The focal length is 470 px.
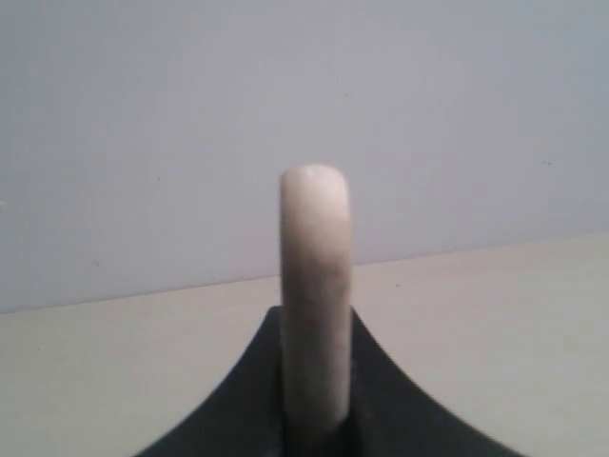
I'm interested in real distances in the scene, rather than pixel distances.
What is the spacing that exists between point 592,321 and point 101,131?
0.446 metres

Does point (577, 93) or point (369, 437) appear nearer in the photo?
point (369, 437)

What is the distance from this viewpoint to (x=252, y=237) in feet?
1.599

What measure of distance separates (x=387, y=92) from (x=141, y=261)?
0.307 meters

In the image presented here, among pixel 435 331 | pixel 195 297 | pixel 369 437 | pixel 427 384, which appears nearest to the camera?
pixel 369 437

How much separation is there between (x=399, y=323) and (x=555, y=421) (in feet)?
0.432

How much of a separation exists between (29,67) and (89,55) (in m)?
0.059

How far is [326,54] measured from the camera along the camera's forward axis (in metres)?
0.411

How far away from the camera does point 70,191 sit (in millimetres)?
475

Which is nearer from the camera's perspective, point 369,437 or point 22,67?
point 369,437

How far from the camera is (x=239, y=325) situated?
1.387 feet

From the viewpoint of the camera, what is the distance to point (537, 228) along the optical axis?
46.8 cm

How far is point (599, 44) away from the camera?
0.398m

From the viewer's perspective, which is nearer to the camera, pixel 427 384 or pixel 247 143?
pixel 427 384

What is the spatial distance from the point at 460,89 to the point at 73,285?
0.446 metres

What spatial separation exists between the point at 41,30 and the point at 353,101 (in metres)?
0.281

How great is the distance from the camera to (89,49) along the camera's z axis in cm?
41.8

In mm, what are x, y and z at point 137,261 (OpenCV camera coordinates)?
(-177, 54, 504)

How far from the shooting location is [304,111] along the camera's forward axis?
43.2 cm

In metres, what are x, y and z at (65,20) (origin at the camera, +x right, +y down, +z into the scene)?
(-0.205, -0.164, 0.409)

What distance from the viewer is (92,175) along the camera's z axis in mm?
467

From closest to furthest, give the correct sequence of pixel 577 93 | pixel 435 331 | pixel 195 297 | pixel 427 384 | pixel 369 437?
pixel 369 437 → pixel 427 384 → pixel 435 331 → pixel 577 93 → pixel 195 297

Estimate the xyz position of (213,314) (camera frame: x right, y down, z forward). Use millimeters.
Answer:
(-85, 99, 446)
